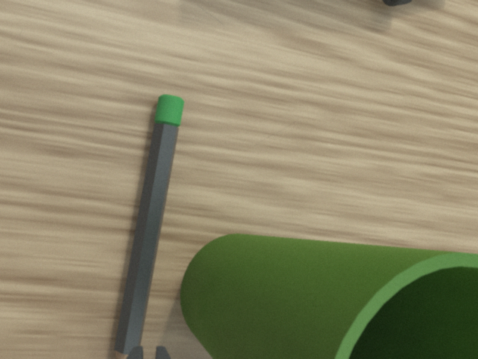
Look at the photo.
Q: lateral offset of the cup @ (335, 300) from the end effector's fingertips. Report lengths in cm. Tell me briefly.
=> 4.2 cm to the right.
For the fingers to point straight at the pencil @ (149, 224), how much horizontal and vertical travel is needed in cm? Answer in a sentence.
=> You'd go 0.3 cm to the left and 1.3 cm up.
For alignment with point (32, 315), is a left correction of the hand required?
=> yes
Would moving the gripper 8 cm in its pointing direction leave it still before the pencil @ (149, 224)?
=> no
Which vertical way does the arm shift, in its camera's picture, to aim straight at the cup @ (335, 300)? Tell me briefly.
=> Up, in the image.
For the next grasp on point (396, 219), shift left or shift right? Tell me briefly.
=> Right, no doubt.
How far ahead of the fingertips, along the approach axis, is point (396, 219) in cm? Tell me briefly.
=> Roughly 10.2 cm.
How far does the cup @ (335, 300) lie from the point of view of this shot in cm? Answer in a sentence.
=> That's 11.6 cm.
